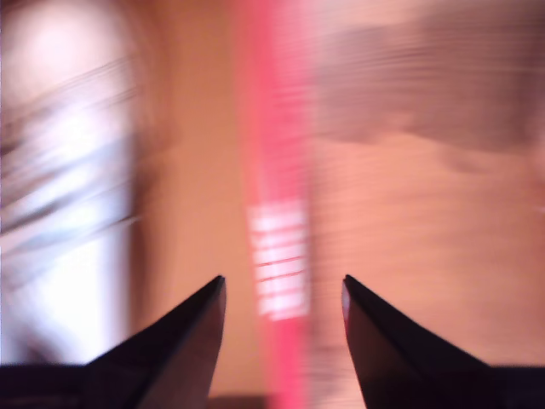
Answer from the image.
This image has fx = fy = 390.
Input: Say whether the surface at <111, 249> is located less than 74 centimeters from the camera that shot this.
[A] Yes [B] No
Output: [A]
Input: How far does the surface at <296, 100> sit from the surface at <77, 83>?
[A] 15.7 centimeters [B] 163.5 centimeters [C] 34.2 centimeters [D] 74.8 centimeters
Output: [A]
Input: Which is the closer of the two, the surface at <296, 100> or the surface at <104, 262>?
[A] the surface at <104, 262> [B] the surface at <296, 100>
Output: [B]
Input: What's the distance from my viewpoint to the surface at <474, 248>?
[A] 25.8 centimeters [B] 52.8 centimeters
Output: [A]
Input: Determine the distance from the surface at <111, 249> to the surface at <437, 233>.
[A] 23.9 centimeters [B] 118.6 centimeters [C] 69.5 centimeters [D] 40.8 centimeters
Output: [A]
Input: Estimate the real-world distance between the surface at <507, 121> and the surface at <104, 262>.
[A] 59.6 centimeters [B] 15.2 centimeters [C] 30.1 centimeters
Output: [C]
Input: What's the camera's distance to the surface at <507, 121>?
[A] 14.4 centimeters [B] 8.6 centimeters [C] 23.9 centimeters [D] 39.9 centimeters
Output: [C]
